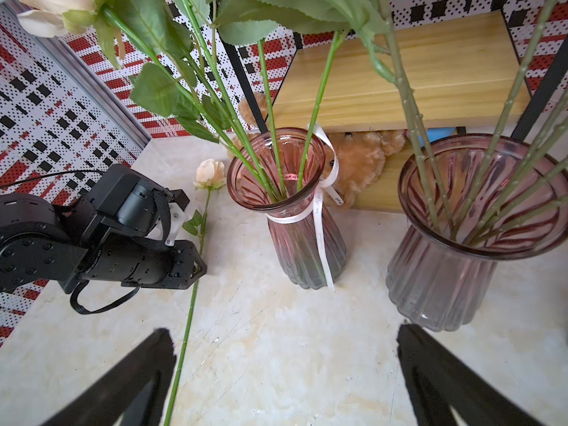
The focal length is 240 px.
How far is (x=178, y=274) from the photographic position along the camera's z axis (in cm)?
35.7

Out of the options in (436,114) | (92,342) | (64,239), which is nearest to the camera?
(64,239)

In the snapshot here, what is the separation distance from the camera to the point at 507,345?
10.90 inches

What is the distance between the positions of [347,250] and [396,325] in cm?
11.9

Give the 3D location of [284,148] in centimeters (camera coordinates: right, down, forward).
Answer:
(0.1, -6.5, 25.7)

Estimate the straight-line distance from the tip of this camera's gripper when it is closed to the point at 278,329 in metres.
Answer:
0.29

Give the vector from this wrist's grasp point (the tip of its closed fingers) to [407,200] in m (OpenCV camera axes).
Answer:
(0.090, -0.058, 0.079)

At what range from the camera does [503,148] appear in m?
0.17

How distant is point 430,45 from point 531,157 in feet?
0.80

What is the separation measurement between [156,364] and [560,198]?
22.9 cm

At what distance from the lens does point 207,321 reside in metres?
0.40

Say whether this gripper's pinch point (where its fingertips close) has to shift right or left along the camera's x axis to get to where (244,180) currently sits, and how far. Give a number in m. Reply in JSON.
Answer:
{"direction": "left", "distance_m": 0.043}

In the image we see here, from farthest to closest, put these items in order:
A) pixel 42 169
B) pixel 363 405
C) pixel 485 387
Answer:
pixel 42 169 > pixel 363 405 > pixel 485 387

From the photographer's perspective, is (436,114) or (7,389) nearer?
(436,114)

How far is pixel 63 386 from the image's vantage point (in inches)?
16.36

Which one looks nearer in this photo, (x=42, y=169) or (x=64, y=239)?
(x=64, y=239)

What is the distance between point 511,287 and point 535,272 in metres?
0.04

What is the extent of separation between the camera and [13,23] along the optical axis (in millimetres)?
530

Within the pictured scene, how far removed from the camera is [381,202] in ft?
1.32

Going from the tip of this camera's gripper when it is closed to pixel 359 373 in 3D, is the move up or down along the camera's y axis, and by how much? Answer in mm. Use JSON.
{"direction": "down", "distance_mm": 140}

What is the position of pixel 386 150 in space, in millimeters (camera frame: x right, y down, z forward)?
(157, -90, 365)

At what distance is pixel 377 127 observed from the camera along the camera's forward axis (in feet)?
0.92

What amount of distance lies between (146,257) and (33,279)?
0.346 ft

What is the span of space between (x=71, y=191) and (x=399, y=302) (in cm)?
83.2

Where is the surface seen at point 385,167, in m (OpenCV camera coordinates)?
(0.185, -0.078, 0.433)

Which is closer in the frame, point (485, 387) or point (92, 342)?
point (485, 387)

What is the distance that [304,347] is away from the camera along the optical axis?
1.111ft
